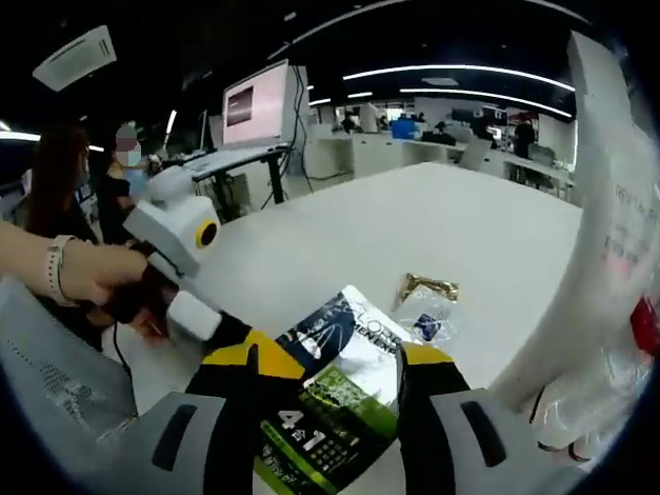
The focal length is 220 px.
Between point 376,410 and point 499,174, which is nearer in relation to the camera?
point 376,410

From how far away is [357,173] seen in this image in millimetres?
2903

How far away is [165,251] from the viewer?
128mm

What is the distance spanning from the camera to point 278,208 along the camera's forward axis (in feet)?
1.606

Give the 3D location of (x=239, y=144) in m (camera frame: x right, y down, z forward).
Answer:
(-0.287, -0.327, 0.614)

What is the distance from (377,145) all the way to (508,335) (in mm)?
2718

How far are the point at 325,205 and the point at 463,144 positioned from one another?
2.341m

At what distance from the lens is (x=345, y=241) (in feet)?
1.096

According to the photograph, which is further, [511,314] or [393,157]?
[393,157]

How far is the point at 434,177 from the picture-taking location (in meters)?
0.684

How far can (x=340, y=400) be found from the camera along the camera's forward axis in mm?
122

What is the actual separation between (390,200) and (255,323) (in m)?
0.393

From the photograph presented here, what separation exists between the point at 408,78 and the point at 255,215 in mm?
5260

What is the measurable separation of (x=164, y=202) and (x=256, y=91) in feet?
1.870

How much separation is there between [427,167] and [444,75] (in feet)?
14.876

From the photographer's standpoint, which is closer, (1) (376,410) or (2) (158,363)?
(1) (376,410)

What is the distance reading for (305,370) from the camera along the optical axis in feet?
0.452

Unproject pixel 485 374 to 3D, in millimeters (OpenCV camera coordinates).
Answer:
(127, 103, 127)

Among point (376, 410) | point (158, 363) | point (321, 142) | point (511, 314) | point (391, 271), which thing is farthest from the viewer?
point (321, 142)

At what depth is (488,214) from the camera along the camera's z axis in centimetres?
39.6

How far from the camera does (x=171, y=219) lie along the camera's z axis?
13.3 cm

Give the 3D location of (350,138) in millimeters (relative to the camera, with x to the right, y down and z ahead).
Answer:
(282, -1518, 2842)

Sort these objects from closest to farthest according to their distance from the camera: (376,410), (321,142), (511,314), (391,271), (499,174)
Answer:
(376,410) → (511,314) → (391,271) → (499,174) → (321,142)
